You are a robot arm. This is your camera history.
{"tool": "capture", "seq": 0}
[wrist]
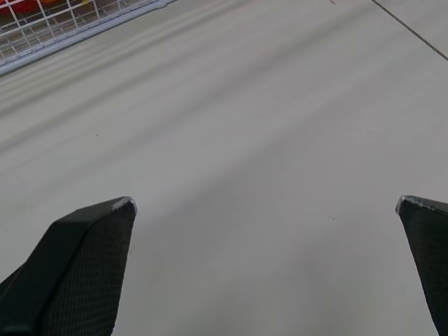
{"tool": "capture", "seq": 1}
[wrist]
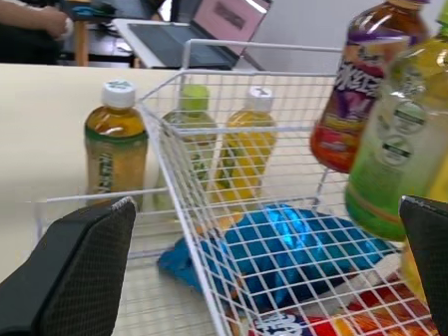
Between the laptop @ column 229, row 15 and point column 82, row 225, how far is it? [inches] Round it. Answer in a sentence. Measured point to point, point column 82, row 225 and the laptop @ column 229, row 15 are 47 inches apart.
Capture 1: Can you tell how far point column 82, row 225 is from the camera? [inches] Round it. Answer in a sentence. The camera is separated from point column 82, row 225 by 3 inches.
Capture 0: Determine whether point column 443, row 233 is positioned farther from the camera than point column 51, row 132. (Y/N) N
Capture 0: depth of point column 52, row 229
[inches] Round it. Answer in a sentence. Point column 52, row 229 appears at a camera distance of 3 inches.
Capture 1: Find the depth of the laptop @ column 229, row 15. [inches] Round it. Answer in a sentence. The laptop @ column 229, row 15 lies at roughly 47 inches from the camera.
